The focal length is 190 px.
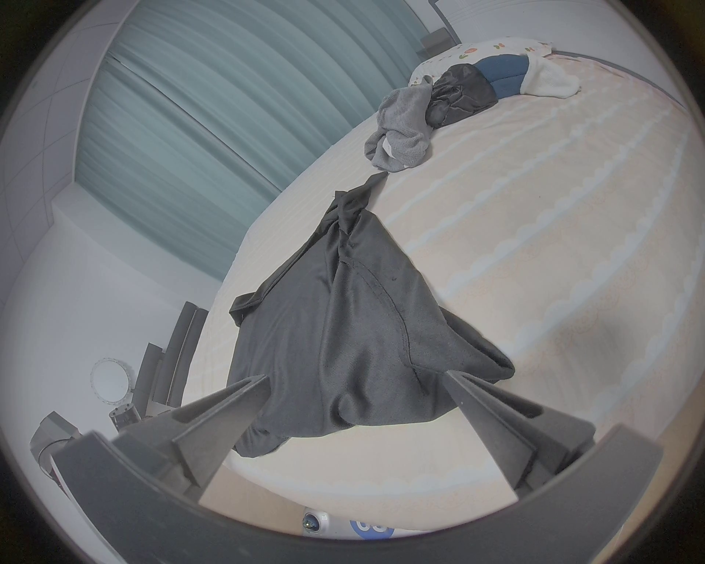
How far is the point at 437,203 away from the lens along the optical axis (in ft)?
0.763

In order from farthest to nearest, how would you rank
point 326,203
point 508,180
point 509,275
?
point 326,203 → point 508,180 → point 509,275

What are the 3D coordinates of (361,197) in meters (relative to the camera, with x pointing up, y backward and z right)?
(0.156, -0.331, 0.018)

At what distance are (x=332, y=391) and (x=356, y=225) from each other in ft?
0.793

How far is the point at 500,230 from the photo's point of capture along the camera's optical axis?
158mm

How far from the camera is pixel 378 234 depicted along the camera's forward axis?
0.268 metres

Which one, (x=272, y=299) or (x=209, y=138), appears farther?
(x=209, y=138)

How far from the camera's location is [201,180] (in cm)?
127.8

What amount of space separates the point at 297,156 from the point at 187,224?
1403mm

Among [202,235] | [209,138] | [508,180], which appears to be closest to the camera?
[508,180]

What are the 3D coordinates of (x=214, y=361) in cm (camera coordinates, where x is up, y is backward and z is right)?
(-25.0, -49.2, -43.3)

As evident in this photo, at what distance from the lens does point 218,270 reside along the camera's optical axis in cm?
213.7

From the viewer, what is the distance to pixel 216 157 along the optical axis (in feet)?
3.842

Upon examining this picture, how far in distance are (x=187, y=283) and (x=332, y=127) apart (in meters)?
2.333

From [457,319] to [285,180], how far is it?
1.686 meters

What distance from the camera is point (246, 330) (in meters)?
0.411

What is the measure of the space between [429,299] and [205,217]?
218.2cm

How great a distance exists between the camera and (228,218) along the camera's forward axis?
1.617 meters

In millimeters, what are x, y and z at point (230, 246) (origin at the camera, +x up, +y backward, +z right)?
(404, -1876, -1357)

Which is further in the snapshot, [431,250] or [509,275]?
[431,250]

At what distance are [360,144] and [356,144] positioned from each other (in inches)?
1.77

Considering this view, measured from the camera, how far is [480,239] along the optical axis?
16.9 cm

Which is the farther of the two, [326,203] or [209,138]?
[209,138]
